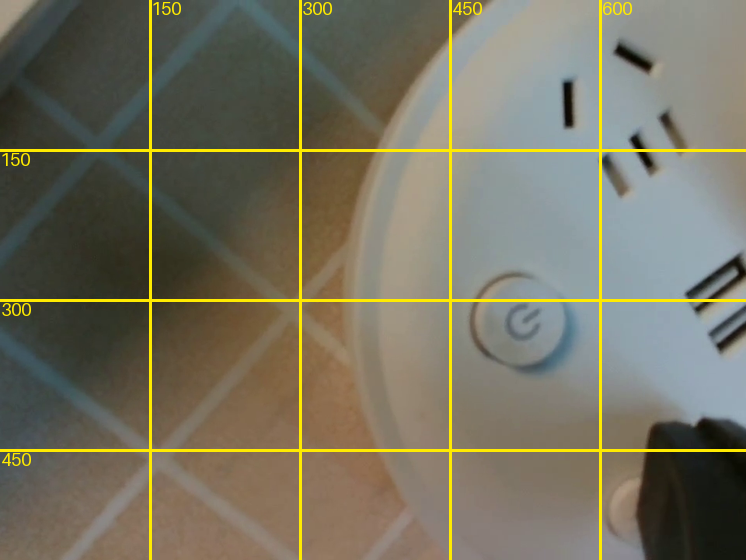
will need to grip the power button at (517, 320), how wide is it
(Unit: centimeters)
1.6 centimetres

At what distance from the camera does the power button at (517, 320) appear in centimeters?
11.4 centimetres

